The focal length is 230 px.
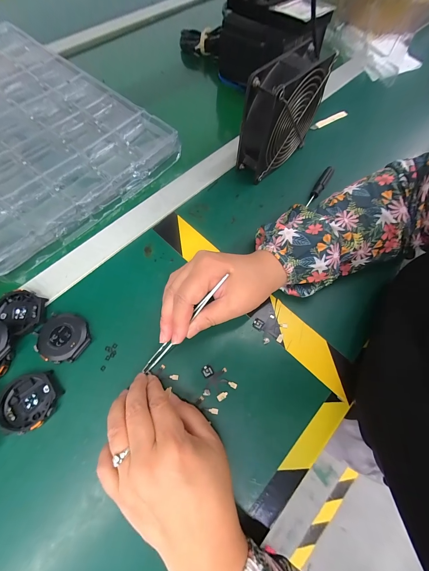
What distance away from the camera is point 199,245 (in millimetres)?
301

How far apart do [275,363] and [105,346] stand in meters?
0.18

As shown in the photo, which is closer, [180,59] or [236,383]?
[236,383]

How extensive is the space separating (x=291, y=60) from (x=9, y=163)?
0.40 meters

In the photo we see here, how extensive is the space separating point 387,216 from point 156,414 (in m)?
0.29

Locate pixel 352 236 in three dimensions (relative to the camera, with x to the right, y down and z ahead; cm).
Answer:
(14.3, -5.1, 24.2)

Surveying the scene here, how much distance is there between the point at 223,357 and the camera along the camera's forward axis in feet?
0.81

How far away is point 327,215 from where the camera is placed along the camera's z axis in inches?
9.92

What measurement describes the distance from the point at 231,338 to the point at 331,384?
11.3cm

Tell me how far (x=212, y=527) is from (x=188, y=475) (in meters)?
0.04

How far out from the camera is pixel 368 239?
24.8cm

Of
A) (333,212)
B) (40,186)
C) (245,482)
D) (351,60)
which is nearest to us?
(245,482)

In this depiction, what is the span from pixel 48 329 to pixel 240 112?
555mm

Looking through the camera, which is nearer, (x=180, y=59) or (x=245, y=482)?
(x=245, y=482)

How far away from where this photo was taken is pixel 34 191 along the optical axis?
313mm

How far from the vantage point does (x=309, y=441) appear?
22.3 cm

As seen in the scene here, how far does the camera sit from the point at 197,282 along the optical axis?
0.20m

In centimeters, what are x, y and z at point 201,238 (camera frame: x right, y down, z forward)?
(-1.7, -6.1, 30.4)

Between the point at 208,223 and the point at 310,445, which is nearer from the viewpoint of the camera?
the point at 310,445

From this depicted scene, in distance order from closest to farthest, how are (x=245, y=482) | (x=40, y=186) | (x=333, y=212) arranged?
(x=245, y=482)
(x=333, y=212)
(x=40, y=186)

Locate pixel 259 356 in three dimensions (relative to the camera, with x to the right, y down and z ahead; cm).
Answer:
(4.8, 7.6, 25.0)

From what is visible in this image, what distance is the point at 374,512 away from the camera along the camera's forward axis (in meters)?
0.80

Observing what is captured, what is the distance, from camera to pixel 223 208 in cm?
33.1
